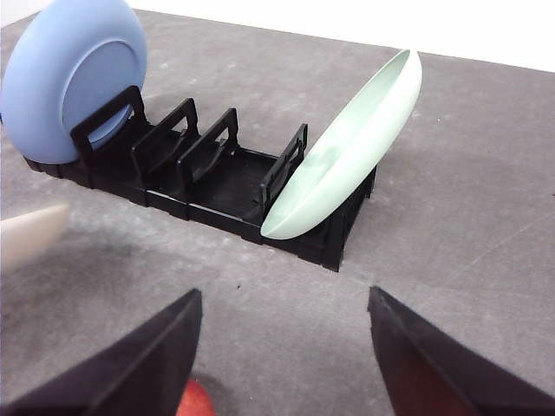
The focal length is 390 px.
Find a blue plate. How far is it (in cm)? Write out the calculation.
Position in the image: (80, 54)
Opposite edges: (23, 33), (103, 104)
Size in pixels = √((103 − 23)² + (104 − 33)²) = 107 px
Actual size ≈ 10.2 cm
Depth = focal length × actual size / size in pixels = 390 × 10.2 / 107 = 37.2 cm
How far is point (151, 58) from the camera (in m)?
0.68
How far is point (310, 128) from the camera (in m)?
0.52
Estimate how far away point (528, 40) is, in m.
0.59
